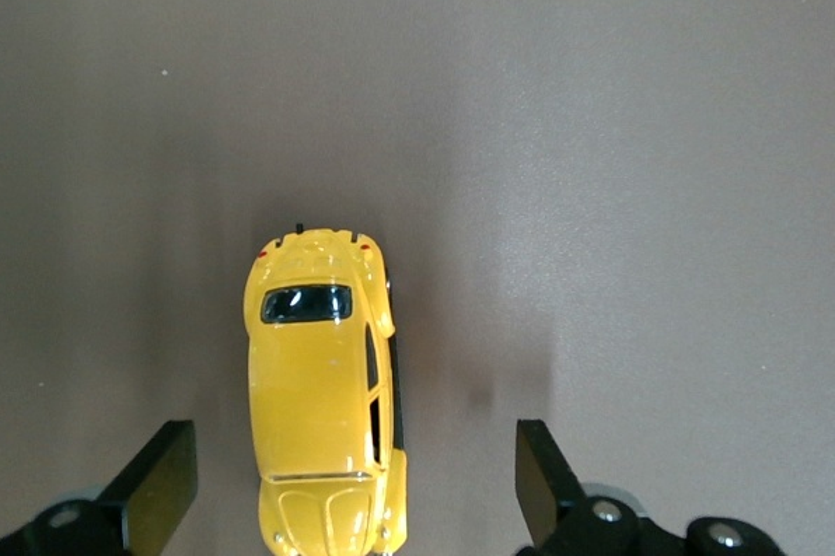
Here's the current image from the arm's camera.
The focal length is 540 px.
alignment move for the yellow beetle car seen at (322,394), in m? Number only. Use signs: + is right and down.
(-0.008, -0.017)
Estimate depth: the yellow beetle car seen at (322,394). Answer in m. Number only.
0.149
